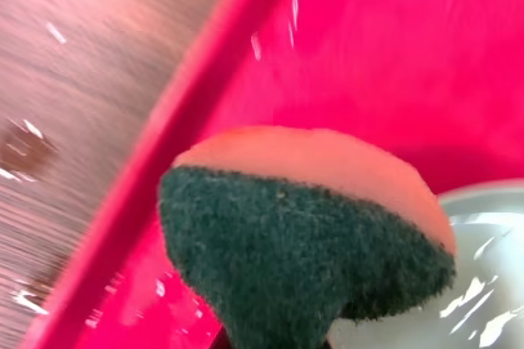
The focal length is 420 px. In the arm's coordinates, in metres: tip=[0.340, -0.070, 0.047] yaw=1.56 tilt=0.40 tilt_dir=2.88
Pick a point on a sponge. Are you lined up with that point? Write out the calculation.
Sponge: at (299, 245)
Where the gripper would land: (270, 329)
Error right in the picture ≈ 0.002 m
Error up in the picture ≈ 0.024 m
Picture right, in the arm's axes = (cos(yaw), sin(yaw)) = (cos(1.56), sin(1.56)) = (0.011, 1.000)
Picture up, in the arm's axes = (-sin(yaw), cos(yaw)) = (-1.000, 0.011)
Move = error right · picture right + error up · picture up = 0.002 · (0.011, 1.000) + 0.024 · (-1.000, 0.011) = (-0.024, 0.002) m
Goal = tip + move = (0.340, -0.070) + (-0.024, 0.002) = (0.316, -0.068) m
Length of the move = √((-0.024)² + 0.002²) = 0.024 m
Lined up (within 0.02 m)? 0.024 ≥ 0.02, so no
